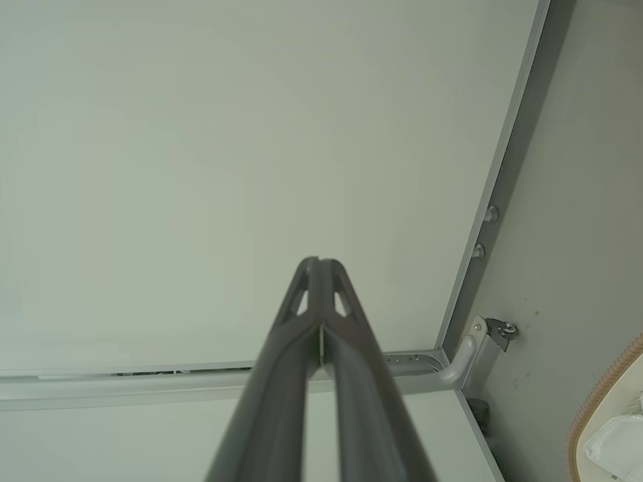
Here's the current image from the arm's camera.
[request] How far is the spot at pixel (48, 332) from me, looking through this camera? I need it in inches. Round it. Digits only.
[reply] 31
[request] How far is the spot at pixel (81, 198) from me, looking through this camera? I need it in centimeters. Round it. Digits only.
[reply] 64
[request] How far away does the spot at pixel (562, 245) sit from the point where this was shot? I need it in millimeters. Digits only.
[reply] 639
